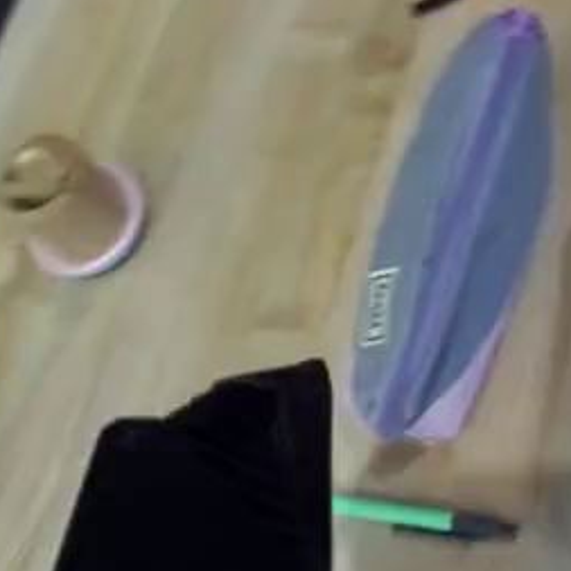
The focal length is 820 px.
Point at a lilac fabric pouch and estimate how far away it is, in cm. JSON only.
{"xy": [475, 177], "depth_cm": 39.2}
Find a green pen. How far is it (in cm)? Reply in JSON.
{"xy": [463, 526], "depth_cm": 42.2}
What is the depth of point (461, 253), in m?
0.386
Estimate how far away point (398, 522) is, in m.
0.433
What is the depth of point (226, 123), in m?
0.545
